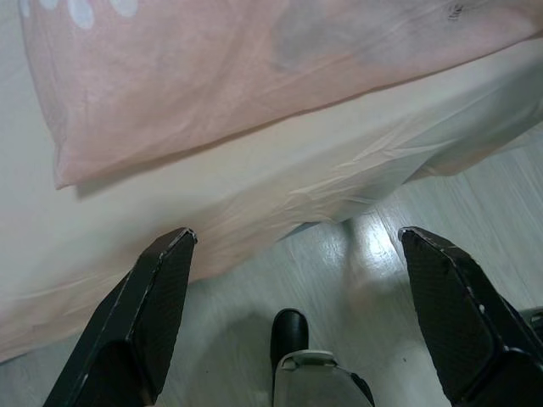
Tell me how far into the scene the pink pillow located at (212, 76) sits, measured from the camera. Round it. About 0.19 meters
Estimate the distance between the camera and the floorboards located at (373, 247). Round it. About 0.68 meters
What's the 3D distance the floorboards located at (373, 247) to the pink pillow located at (212, 76)? Round it. About 0.57 meters
Between the point at (424, 147) and the point at (254, 342), how far is it? Round it. About 0.54 meters
How far into the scene is the point at (424, 147), counting from the camera? Round it. About 0.26 meters
Need to know if the point at (67, 105) is further from the camera than the point at (120, 315). Yes
Depth reading at the point at (69, 122)? Round it. About 0.18 meters
how far away is the point at (19, 261) from the camera in this shot
Round it. About 0.25 meters
